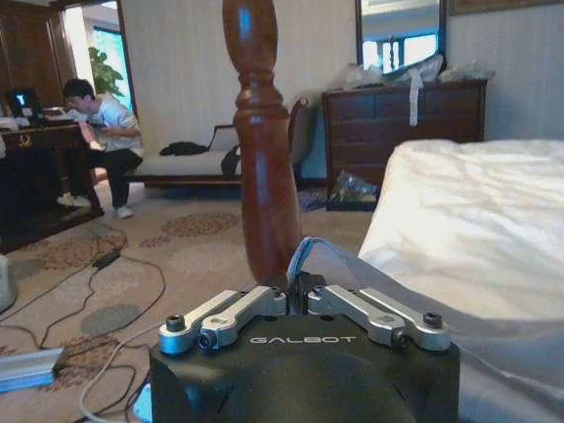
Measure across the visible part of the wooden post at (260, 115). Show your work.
True size ≈ 8.4 cm
Edges: (234, 119), (287, 113)
Size in the image = √((287 − 234)² + (119 − 113)²) = 53 px
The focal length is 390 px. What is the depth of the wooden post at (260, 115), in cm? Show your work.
Depth = focal length × true size / size in the image = 390 × 8.4 / 53 = 61.8 cm
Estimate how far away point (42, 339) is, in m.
1.515
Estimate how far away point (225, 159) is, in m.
3.193
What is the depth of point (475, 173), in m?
0.991
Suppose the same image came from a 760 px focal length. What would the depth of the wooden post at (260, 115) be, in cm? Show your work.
Depth = focal length × true size / size in the image = 760 × 8.4 / 53 = 120.5 cm
